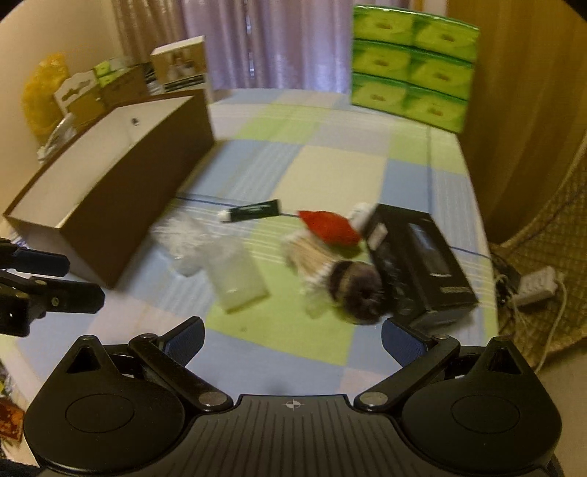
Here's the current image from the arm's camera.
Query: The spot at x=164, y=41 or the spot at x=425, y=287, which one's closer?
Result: The spot at x=425, y=287.
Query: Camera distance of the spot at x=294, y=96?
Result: 0.611 meters.
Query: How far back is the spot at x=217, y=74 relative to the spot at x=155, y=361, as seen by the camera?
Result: 1.348 meters.
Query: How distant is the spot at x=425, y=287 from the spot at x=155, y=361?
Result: 0.207 meters.
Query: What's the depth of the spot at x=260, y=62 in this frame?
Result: 1.279 meters.
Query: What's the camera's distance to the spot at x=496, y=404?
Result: 0.044 meters.
